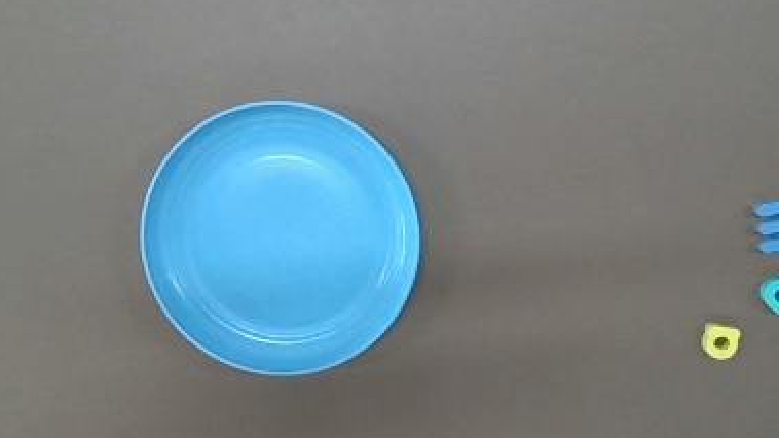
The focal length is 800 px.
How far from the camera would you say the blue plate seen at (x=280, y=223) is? Its depth is about 0.580 m.
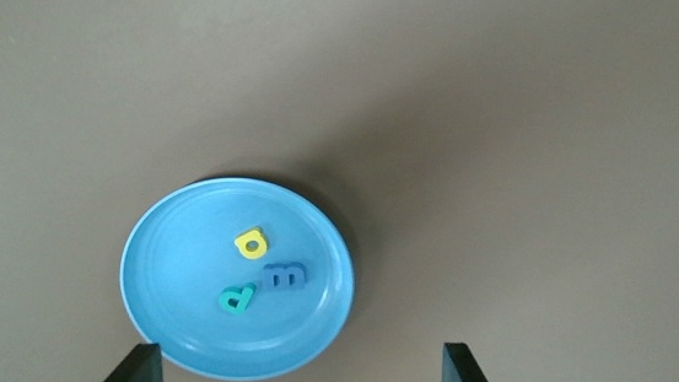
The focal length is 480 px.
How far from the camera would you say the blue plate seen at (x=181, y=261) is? Its depth is about 0.417 m.
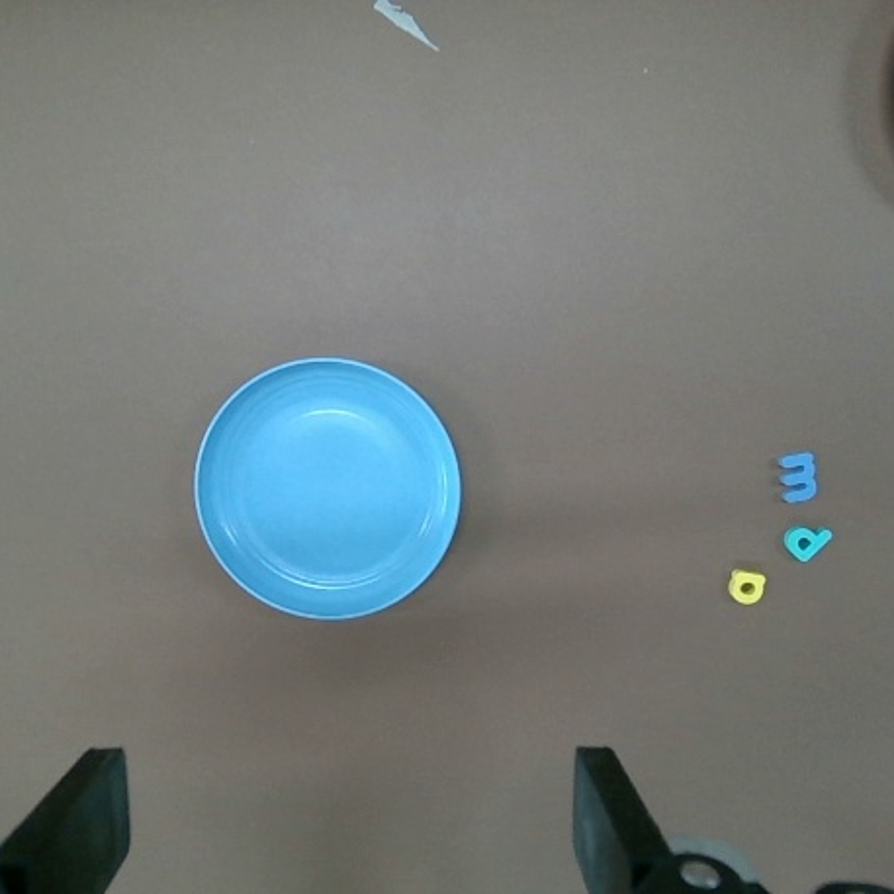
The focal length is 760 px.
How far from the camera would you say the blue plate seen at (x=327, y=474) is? Its depth is about 0.580 m.
